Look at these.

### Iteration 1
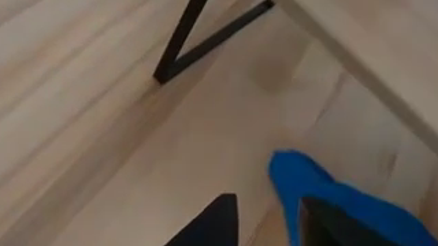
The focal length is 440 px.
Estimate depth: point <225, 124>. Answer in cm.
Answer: 37.9cm

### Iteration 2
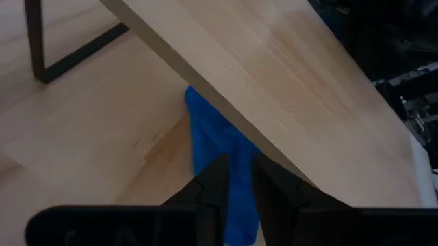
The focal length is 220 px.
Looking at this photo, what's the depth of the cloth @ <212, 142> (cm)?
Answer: 26.6cm
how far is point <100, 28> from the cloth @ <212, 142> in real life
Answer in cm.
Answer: 18.1cm
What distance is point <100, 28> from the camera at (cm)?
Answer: 24.5cm

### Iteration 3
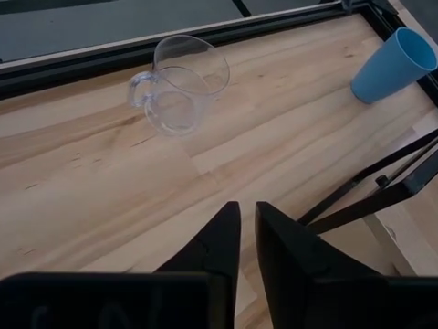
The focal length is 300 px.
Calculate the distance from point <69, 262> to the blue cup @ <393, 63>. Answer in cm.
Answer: 47.1cm

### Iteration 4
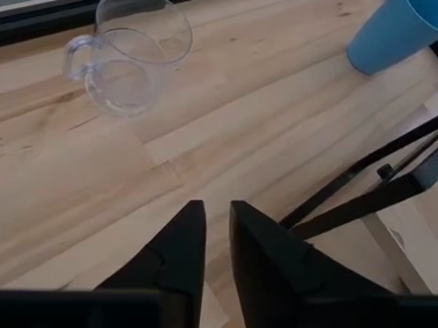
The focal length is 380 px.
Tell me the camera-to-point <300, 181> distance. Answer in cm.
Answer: 38.4cm
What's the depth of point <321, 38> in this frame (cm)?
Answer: 49.7cm
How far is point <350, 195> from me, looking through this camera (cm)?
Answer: 40.6cm

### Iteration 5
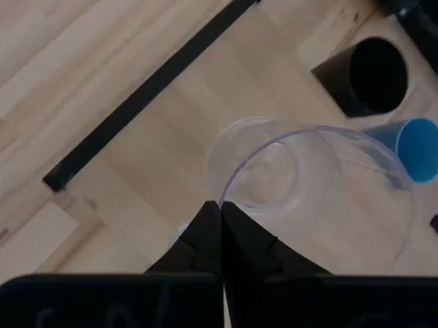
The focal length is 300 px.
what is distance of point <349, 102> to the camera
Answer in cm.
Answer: 30.7cm
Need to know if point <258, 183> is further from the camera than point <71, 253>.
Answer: Nope
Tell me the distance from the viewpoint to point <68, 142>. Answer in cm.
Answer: 31.0cm
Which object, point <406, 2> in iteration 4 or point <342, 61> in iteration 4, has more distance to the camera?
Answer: Point <342, 61> in iteration 4
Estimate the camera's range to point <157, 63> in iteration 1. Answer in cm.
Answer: 38.5cm
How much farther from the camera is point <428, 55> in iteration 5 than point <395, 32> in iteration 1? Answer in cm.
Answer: 22.5cm
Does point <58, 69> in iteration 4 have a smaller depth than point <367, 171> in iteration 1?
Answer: Yep
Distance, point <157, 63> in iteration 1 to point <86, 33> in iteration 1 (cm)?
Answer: 6.3cm
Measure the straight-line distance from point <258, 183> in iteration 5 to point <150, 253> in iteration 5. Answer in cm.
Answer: 8.8cm
